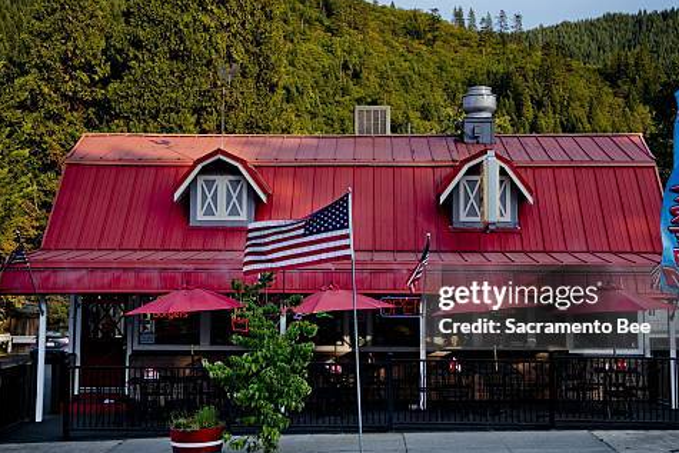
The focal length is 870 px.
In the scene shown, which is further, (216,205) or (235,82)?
(235,82)

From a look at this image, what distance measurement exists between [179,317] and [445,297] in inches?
256

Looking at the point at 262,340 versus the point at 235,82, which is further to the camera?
the point at 235,82

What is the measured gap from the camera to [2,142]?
35811mm

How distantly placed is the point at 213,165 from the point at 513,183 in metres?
7.47

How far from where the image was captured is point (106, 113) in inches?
1776

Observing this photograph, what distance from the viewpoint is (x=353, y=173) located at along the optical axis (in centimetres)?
2262

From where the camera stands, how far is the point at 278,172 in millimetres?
22625

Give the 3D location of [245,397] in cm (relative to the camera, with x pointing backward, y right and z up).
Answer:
(-1248, -135, -246)

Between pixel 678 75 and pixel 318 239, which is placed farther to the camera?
pixel 678 75

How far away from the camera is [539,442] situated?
47.9 feet

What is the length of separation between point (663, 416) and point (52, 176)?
34228 millimetres

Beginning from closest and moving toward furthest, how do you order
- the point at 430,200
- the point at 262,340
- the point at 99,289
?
the point at 262,340, the point at 99,289, the point at 430,200

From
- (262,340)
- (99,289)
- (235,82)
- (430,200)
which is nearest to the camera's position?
(262,340)

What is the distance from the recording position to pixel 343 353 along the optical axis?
2080 cm

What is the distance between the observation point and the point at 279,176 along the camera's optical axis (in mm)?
22549

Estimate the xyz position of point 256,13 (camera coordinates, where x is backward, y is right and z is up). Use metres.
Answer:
(-48.46, -4.65, 11.94)

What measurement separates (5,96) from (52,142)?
730cm

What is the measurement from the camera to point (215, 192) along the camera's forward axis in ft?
71.0

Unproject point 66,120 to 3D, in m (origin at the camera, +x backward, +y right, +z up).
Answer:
(-44.84, -14.12, 5.47)

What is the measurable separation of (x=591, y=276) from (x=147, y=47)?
31.3 m

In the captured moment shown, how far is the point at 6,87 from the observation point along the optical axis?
37.7 m

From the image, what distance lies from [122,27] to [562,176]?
30329 mm
